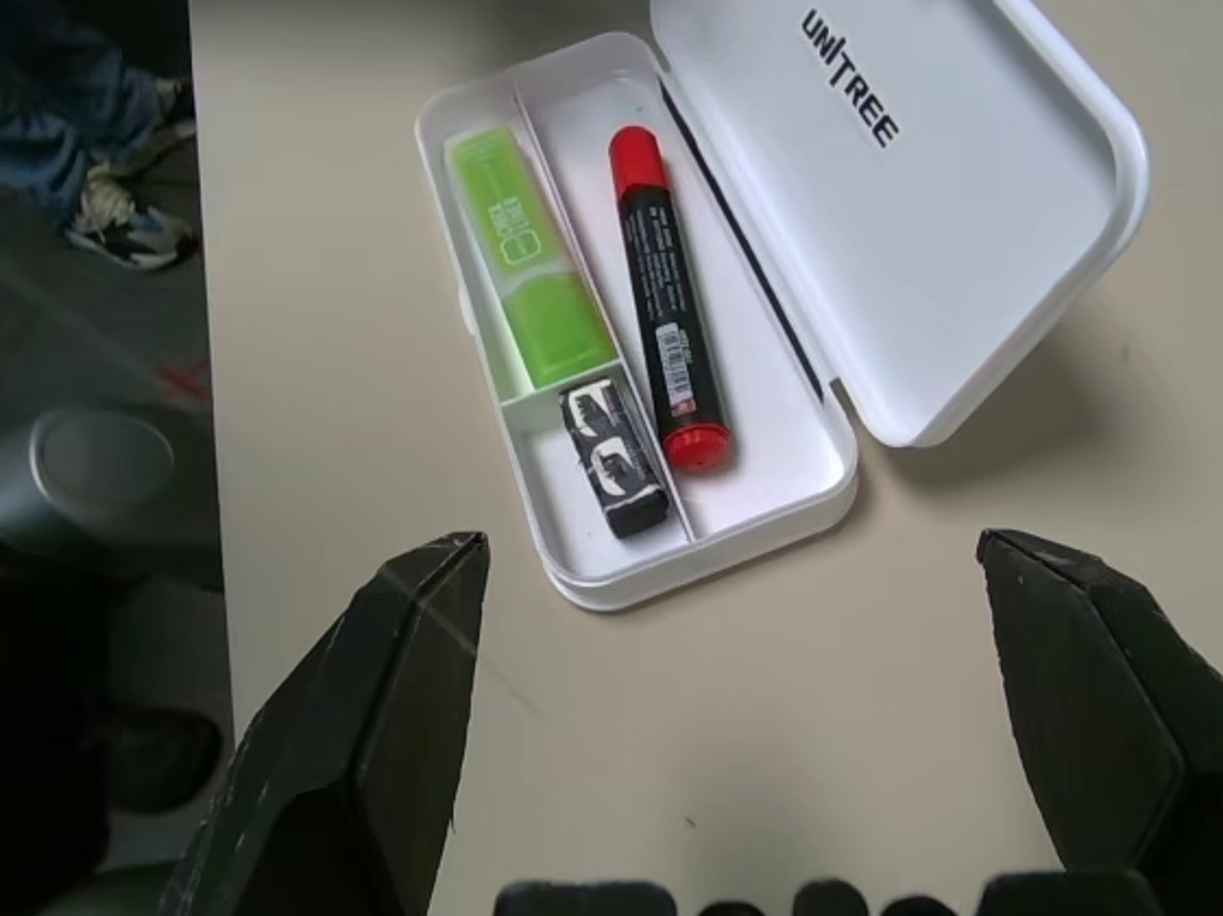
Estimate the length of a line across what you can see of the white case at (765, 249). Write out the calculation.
True span: about 16.9 cm
Edge pixels: (482, 360), (1126, 110)
Apparent span = sqrt((1126 - 482)^2 + (360 - 110)^2) = 691 px
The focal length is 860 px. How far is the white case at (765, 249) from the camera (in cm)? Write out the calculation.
Distance from the camera = focal length * true span / apparent span = 860 * 16.9 / 691 = 21.0 cm
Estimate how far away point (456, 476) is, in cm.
24.3
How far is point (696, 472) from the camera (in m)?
0.23
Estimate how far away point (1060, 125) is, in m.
0.17
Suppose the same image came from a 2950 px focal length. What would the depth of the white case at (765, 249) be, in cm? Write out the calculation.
Distance from the camera = focal length * true span / apparent span = 2950 * 16.9 / 691 = 72.1 cm
